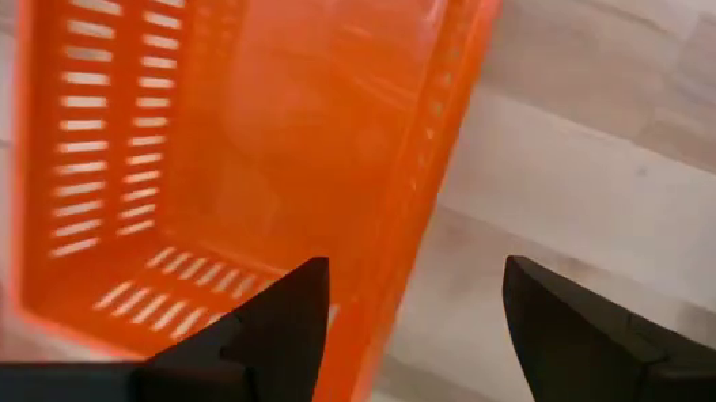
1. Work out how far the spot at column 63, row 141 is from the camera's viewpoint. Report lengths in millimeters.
140 millimeters
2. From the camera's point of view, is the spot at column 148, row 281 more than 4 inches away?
yes
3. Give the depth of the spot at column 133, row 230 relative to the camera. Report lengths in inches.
6.9 inches
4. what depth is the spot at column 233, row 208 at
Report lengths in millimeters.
181 millimeters
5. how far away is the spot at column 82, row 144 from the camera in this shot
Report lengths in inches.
5.7 inches
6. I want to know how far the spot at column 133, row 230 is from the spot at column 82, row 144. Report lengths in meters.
0.042 meters
